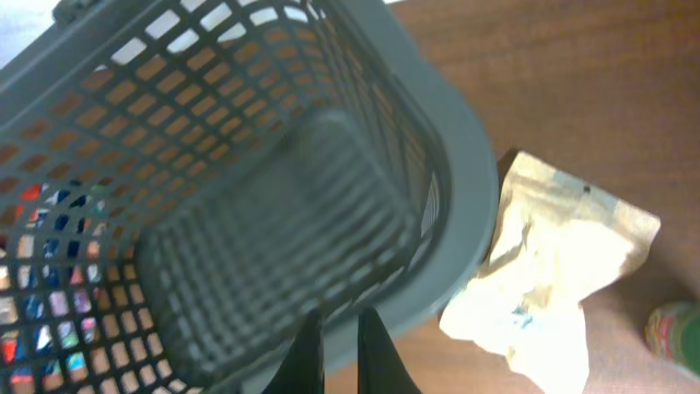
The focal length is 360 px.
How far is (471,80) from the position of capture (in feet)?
1.47

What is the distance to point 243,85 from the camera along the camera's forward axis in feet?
1.24

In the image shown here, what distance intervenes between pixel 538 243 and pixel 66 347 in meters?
0.49

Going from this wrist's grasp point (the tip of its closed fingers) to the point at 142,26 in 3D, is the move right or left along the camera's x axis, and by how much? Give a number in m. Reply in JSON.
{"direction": "left", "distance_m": 0.159}

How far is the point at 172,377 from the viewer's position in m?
0.42

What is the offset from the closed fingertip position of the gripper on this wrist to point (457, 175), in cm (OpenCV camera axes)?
(4.9, -4.4, 6.0)

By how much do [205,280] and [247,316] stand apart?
0.08 meters

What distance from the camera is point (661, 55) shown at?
1.298ft

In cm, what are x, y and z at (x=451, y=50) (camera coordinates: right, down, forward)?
(13.7, -19.0, 46.3)

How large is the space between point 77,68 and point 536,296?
451 millimetres

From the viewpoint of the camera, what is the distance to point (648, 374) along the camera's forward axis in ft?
1.13

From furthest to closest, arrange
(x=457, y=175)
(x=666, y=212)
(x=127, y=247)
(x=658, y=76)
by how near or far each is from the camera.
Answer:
(x=127, y=247), (x=658, y=76), (x=666, y=212), (x=457, y=175)

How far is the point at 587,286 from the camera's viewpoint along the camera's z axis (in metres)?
0.35

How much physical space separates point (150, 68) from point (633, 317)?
1.704 ft

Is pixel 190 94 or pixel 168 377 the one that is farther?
pixel 168 377

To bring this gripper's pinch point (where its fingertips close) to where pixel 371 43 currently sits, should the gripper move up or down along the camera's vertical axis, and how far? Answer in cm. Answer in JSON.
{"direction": "up", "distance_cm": 11.3}

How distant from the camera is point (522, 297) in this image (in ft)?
1.17

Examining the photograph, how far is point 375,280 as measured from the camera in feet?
1.33

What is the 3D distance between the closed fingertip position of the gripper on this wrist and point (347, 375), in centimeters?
36.9

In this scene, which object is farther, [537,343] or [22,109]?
[537,343]

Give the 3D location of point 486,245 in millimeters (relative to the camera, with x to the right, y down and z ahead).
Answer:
(58, 21, 149)

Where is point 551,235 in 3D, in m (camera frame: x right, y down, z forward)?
(0.204, 0.040, 0.351)

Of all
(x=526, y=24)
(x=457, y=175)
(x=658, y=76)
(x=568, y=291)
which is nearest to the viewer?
(x=457, y=175)

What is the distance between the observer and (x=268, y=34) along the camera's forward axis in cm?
33.0

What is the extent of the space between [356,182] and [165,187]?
0.24m

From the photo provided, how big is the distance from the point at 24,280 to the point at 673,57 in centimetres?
73.3

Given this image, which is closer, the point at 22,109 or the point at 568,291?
the point at 22,109
